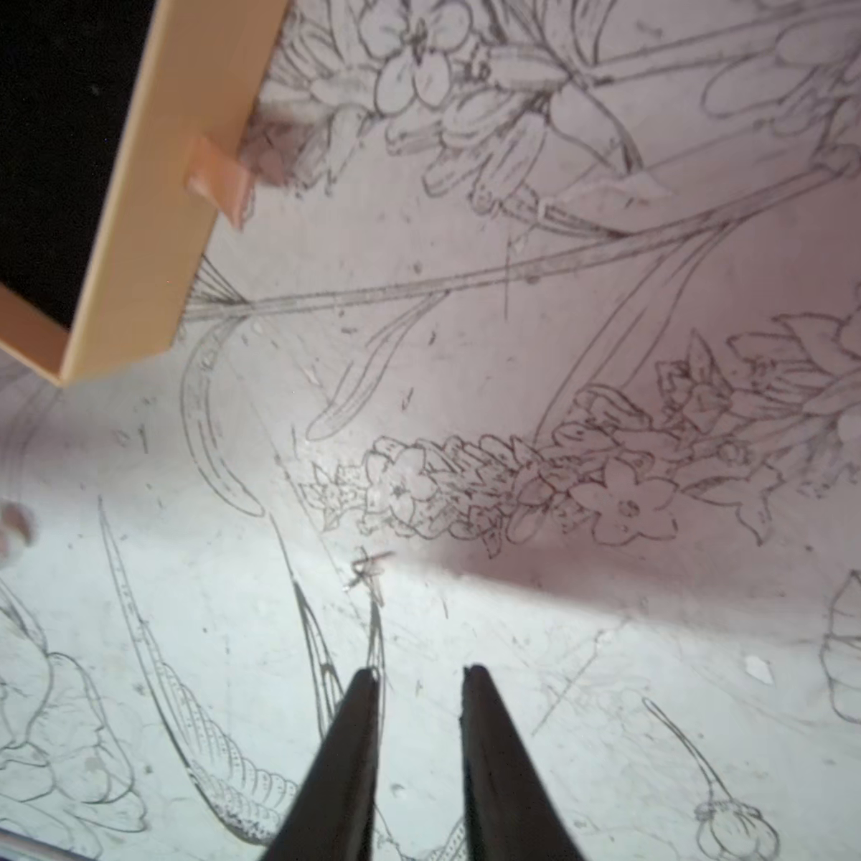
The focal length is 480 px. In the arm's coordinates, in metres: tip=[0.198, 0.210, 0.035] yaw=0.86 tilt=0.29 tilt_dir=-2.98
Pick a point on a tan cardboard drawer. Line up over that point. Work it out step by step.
Tan cardboard drawer: pixel (208, 49)
Spot straight below the gripper: (448, 599)
Offset right in the picture: about -0.038 m
Offset up in the picture: about 0.108 m
Picture right, in the arm's axes = (cos(yaw), sin(yaw)) = (cos(0.86), sin(0.86)) = (0.652, 0.758)
Picture up, in the arm's axes = (-sin(yaw), cos(yaw)) = (-0.758, 0.652)
Move = offset right * picture right + offset up * picture up = -0.038 * (0.652, 0.758) + 0.108 * (-0.758, 0.652) = (-0.107, 0.042) m
Target = tip + move = (0.198, 0.210) + (-0.107, 0.042) = (0.091, 0.252) m
Distance to move = sqrt((-0.107)^2 + 0.042^2) = 0.115 m
Lined up before moving (within 0.02 m)? 0.115 >= 0.02, so no
